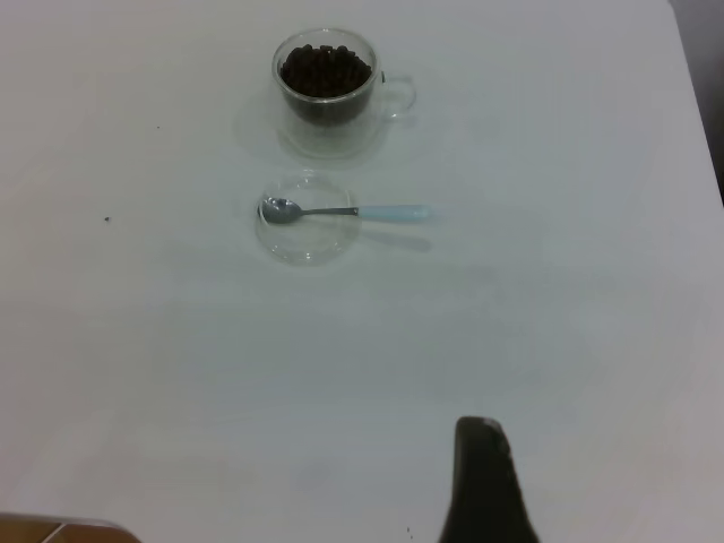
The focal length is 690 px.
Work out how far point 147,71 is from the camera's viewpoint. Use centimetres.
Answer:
The camera is 65.6 cm from point 147,71.
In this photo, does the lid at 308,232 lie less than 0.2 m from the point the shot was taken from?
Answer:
No.
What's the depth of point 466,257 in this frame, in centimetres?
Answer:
It's about 54.6 cm away.
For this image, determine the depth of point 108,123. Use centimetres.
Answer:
The depth is 62.3 cm.
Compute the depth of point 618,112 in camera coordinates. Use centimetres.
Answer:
It's 62.1 cm away.
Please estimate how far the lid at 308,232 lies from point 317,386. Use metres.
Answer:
Straight line: 0.134 m.
